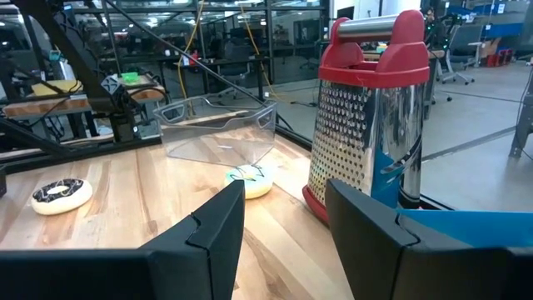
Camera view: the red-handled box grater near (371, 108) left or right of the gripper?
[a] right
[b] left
a
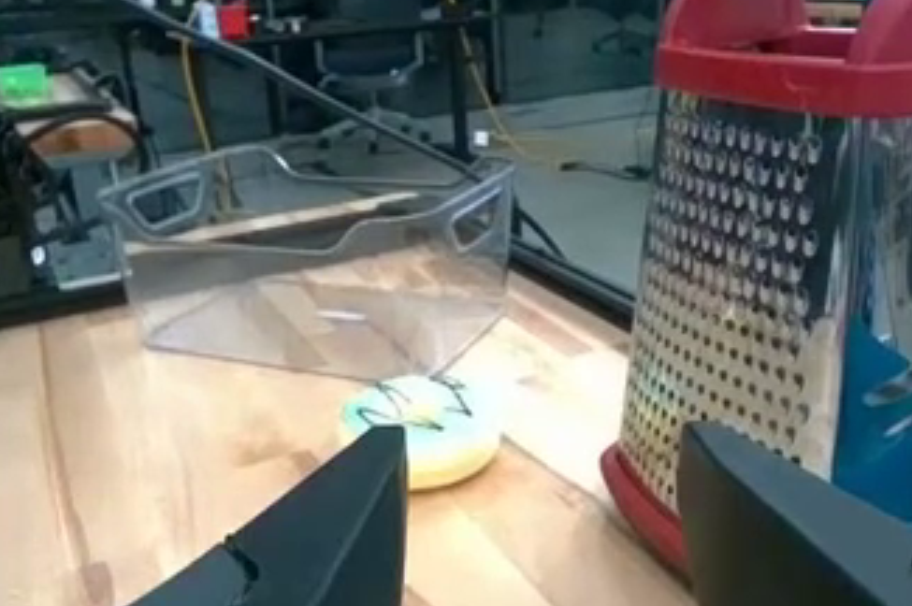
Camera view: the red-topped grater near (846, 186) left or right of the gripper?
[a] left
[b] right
b
